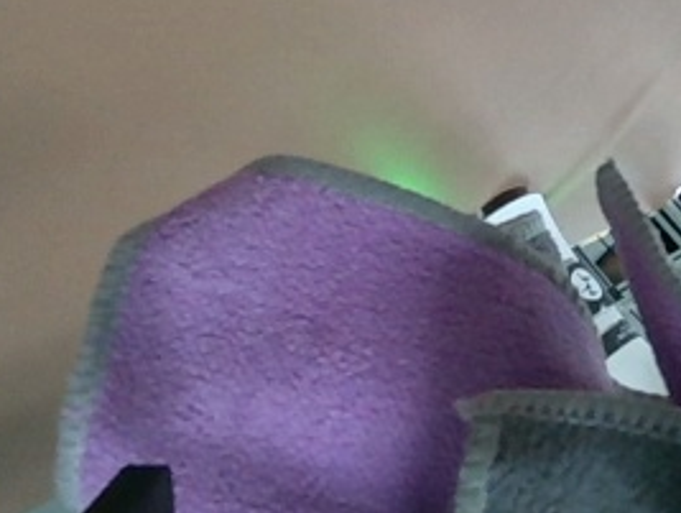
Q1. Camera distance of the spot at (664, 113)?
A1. Around 1070 millimeters

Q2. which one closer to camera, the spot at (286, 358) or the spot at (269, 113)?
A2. The spot at (286, 358)

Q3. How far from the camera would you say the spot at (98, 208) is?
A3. Around 523 millimeters

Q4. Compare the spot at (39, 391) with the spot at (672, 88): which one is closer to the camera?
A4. The spot at (39, 391)

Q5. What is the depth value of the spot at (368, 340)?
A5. Around 191 millimeters

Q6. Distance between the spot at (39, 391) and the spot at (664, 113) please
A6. Around 723 millimeters

